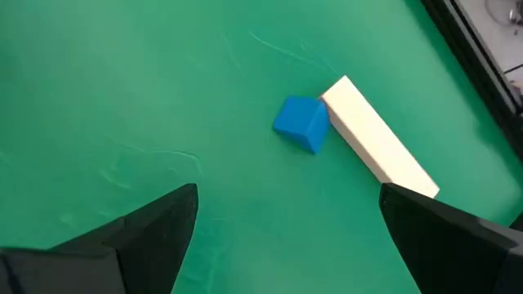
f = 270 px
Prompt: Would the plain tan block @ (364, 130) survive a crop that discards the left half of the image?
A) yes
B) no
Response: A)

Prompt: Does the plain tan block @ (364, 130) come after or before the image centre in a left-to-right scan?
A) after
B) before
Response: A)

